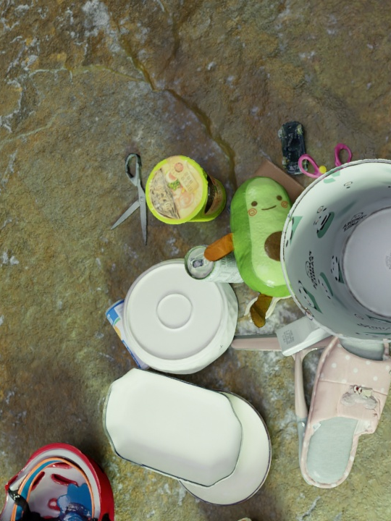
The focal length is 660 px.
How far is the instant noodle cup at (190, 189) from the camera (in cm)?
113.0
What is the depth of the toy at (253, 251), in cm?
103.4
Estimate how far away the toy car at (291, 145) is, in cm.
110.8
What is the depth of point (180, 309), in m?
1.119
